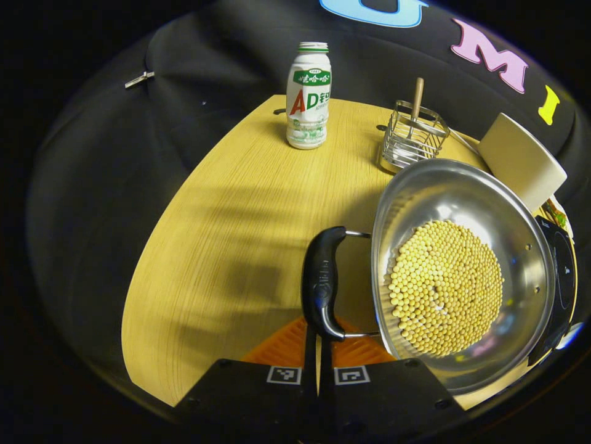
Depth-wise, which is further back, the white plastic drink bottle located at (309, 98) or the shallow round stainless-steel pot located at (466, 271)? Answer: My answer is the white plastic drink bottle.
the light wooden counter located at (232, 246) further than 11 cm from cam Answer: yes
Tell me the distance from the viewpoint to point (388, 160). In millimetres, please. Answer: Depth: 247 mm.
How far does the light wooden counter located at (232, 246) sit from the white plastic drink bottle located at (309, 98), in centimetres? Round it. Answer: 22 cm
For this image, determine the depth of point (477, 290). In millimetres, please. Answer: Point (477, 290) sits about 146 mm away.
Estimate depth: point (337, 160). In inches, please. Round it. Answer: I'd estimate 11 in.
